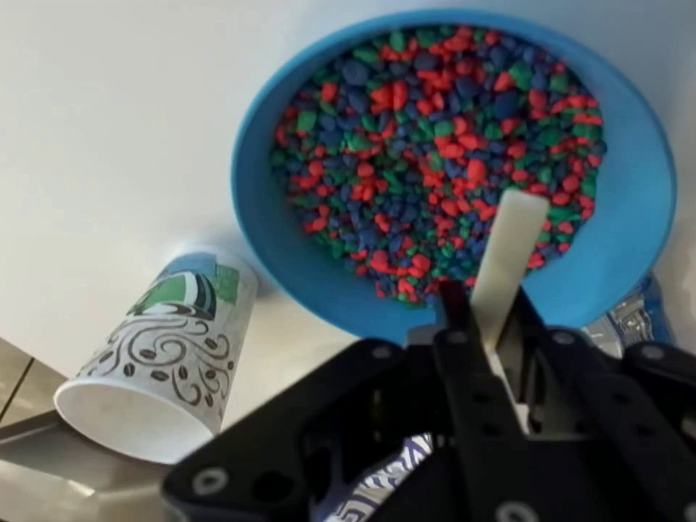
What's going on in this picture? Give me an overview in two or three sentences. A black gripper with a pale, stick-like piece between its arms reaches toward a blue bowl of small red, green and blue pebble-like pieces on a white surface. A patterned disposable cup lies on its side to the left of the bowl. Some shiny, crinkled packaging is partly hidden behind the gripper, and a bit of tiled floor shows at the left edge.
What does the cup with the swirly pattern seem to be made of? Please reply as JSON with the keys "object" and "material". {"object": "cup", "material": "paper"}
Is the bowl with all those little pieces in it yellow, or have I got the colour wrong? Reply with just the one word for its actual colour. Blue
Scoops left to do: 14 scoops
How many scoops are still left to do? There are 14 scoops left to do.
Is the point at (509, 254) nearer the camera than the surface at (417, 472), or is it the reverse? The surface at (417, 472).
